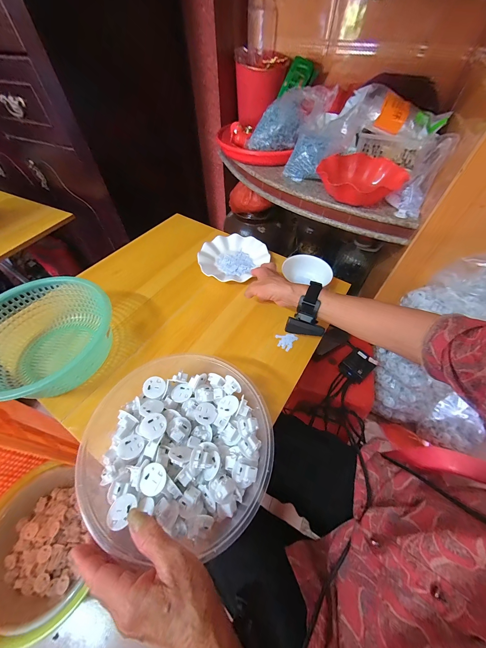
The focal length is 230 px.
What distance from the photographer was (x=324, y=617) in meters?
0.30

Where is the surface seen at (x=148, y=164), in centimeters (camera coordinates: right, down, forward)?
(-46.2, -77.5, 114.1)

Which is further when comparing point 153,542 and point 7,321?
point 7,321

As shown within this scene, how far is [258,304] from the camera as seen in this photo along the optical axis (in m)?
0.54

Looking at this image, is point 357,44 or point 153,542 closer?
point 153,542

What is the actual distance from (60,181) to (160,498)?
3.326 feet

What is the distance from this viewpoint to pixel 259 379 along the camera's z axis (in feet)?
1.44

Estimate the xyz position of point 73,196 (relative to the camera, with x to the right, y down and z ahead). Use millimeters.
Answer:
(-594, -447, 825)

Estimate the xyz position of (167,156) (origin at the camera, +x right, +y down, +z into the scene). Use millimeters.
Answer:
(-360, -803, 1124)

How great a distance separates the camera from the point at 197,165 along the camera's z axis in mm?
1160

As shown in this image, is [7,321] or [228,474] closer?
[228,474]

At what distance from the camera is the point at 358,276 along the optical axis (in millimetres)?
1093

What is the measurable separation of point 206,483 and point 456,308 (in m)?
0.66

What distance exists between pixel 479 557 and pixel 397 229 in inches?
25.25

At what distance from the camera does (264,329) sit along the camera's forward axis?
1.678 ft

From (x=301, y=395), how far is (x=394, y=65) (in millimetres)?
1206

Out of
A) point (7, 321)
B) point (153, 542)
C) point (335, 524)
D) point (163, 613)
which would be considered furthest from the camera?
point (7, 321)

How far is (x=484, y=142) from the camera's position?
427mm

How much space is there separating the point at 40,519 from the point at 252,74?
1.59 m

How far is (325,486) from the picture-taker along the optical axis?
0.40 metres

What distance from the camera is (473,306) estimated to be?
1.812 feet

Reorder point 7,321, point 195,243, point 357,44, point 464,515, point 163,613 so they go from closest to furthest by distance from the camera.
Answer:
point 163,613 < point 464,515 < point 7,321 < point 195,243 < point 357,44

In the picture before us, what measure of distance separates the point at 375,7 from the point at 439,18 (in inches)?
7.61
